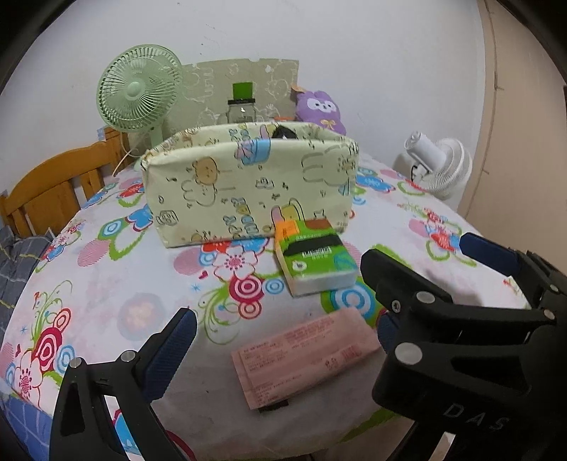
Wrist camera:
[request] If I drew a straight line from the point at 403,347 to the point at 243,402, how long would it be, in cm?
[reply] They're about 9.7 cm apart.
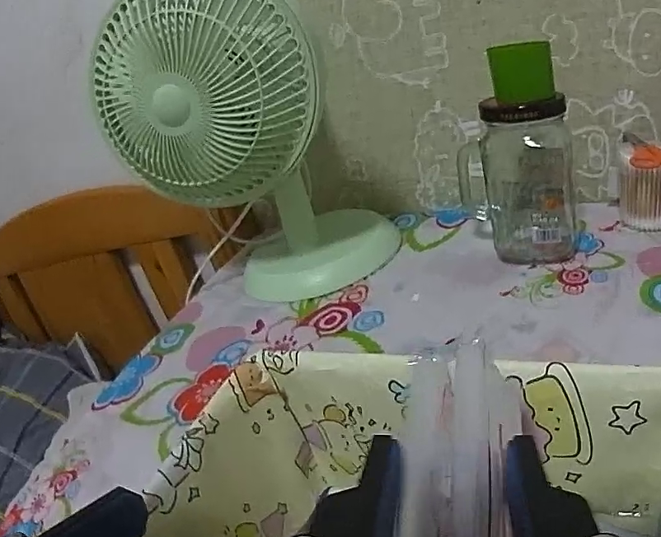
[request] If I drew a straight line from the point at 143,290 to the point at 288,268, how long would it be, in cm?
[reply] They're about 46.5 cm apart.
